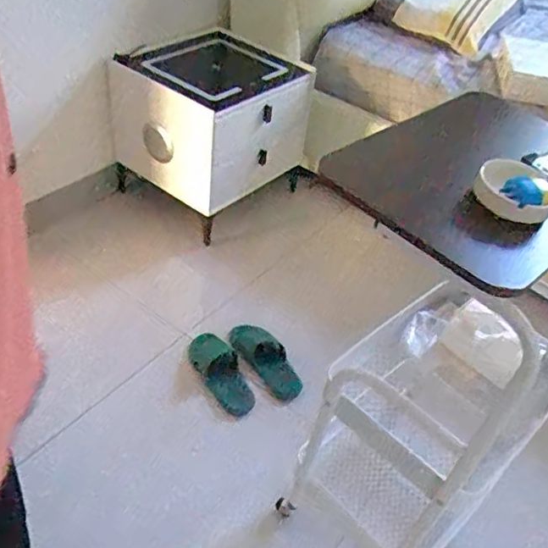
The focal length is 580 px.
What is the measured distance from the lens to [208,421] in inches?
54.58

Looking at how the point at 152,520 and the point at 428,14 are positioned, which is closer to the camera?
the point at 152,520

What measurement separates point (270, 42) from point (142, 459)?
1466 mm

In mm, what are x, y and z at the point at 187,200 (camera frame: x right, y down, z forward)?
(-256, -218, 1720)

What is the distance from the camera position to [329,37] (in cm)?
190.6

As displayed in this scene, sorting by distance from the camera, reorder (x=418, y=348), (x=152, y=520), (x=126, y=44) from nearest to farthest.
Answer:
(x=418, y=348) < (x=152, y=520) < (x=126, y=44)

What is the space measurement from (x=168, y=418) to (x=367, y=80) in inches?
48.13

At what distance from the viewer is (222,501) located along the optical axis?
1250 millimetres

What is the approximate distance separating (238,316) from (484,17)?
1.359 meters

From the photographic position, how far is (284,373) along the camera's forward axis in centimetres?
145.7

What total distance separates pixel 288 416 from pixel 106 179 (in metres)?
0.997

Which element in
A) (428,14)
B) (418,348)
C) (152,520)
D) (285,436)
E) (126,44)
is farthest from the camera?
(428,14)

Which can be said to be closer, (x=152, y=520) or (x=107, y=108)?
(x=152, y=520)

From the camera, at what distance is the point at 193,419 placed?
4.555 feet

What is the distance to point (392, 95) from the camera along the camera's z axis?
1.845 meters

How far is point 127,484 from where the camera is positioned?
4.150 ft

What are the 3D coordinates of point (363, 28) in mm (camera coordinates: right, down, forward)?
(287, -784, 1858)

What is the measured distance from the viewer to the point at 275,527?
117.6 cm

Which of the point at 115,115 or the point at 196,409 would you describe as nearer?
the point at 196,409

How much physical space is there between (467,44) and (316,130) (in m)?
0.568

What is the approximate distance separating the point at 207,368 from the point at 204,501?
1.117 ft

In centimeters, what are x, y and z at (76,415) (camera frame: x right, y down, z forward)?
(-46.7, 33.5, 136.3)

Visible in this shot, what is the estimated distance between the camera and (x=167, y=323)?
1.566m
